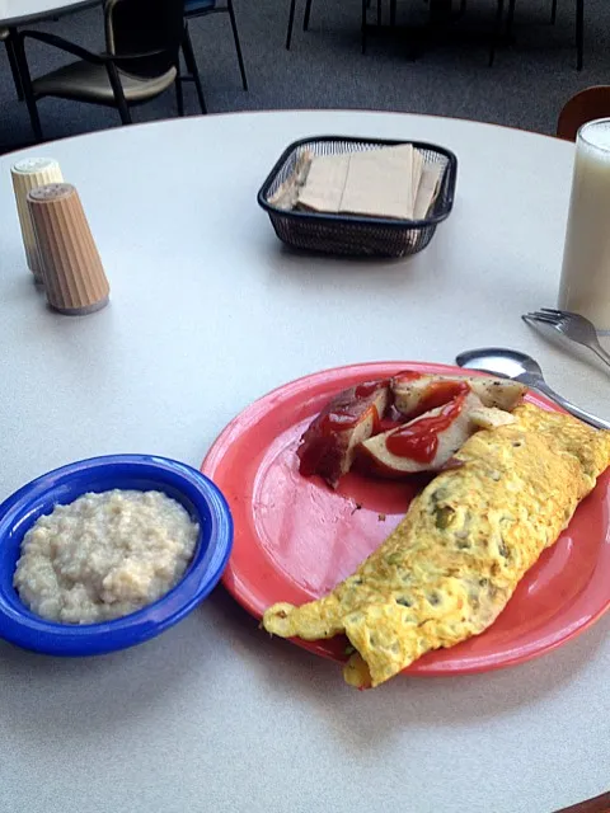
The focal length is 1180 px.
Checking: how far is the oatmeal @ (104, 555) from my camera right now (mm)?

650

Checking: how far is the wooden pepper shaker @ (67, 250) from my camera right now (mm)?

860

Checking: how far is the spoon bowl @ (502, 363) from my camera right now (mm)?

822

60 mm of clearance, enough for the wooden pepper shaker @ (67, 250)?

yes

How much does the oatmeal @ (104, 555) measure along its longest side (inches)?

4.2

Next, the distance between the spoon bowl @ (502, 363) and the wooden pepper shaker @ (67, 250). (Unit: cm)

32.4

